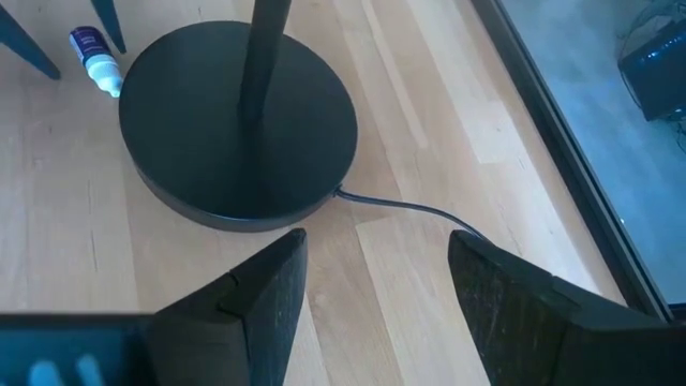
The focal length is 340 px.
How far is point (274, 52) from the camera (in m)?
0.180
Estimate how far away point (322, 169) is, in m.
0.229
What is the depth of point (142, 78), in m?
0.210
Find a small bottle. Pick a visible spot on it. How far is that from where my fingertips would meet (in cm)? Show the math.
Where the fingertips would meet: at (376, 250), depth ≈ 10.9 cm
Small bottle: at (87, 39), depth ≈ 21.7 cm
Forward = object depth - fingertip depth = 21.7 - 10.9 = 10.8 cm
Right of the fingertips ≈ -17.4 cm
Down from the fingertips ≈ -11.6 cm
Straight-line distance = √(forward² + right² + down²) = √(10.8² + (-17.4)² + (-11.6)²) = 23.5 cm
